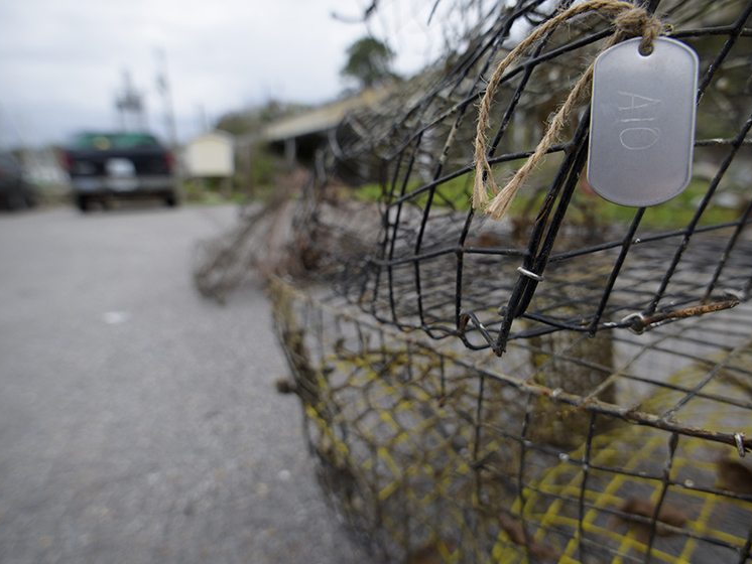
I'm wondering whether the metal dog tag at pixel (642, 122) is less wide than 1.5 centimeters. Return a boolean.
False
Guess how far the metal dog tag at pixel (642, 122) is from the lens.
About 5.8 inches
